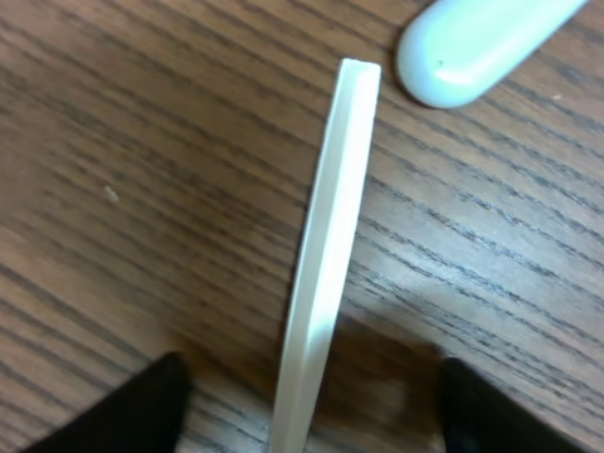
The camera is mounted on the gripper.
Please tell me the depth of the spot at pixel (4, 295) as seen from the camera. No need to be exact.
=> roughly 10cm
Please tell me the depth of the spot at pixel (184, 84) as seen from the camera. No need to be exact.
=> roughly 10cm
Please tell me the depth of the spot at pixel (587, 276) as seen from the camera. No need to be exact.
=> roughly 9cm
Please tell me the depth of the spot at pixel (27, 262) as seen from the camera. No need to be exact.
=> roughly 10cm
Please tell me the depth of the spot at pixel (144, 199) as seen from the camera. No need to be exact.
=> roughly 10cm
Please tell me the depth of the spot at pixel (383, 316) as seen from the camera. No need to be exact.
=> roughly 10cm
